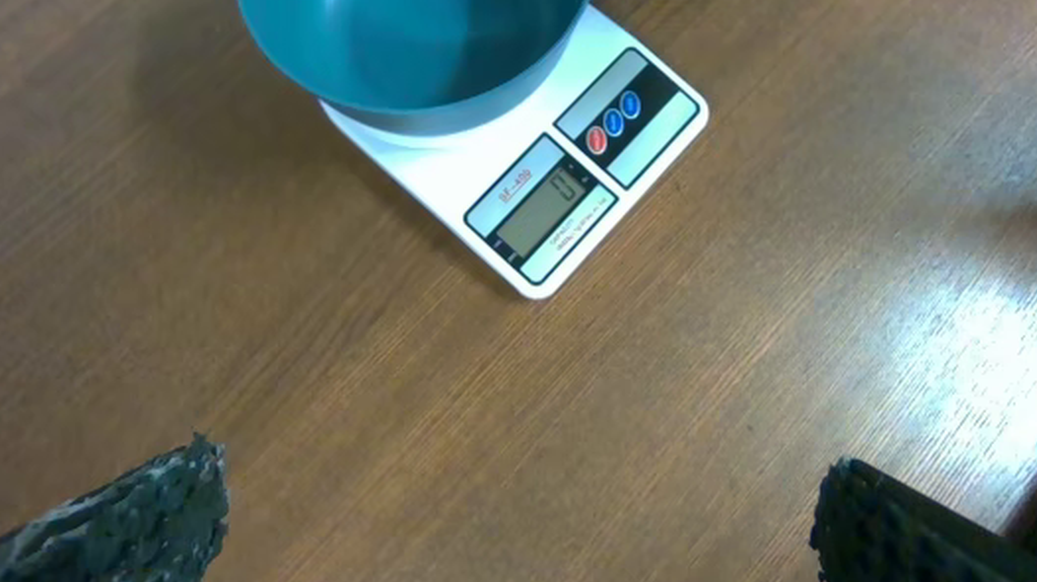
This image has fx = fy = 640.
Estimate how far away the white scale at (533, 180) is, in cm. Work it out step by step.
Physical size ≈ 15.1 cm
Edges: (429, 208), (603, 17)
Size in pixels = √((603 - 429)² + (208 - 17)²) = 258 px
Depth = focal length × physical size / size in pixels = 640 × 15.1 / 258 = 37.5 cm
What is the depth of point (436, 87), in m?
0.35
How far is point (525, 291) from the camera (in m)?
0.34
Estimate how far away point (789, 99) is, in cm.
38.3
